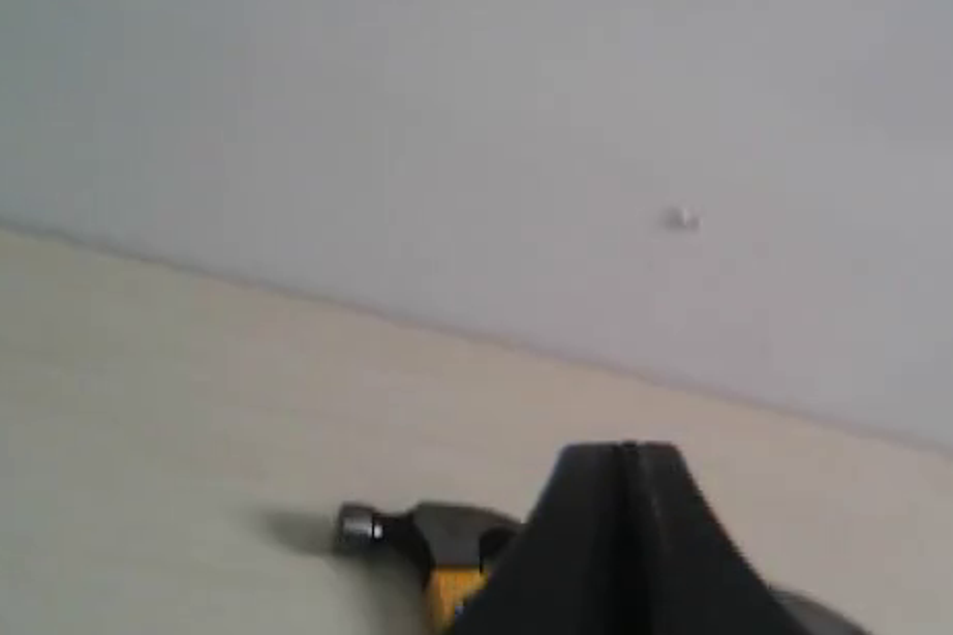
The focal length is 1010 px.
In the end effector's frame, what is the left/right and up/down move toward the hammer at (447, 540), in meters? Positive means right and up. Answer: (-0.079, -0.219)
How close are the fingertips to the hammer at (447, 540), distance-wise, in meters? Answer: 0.373
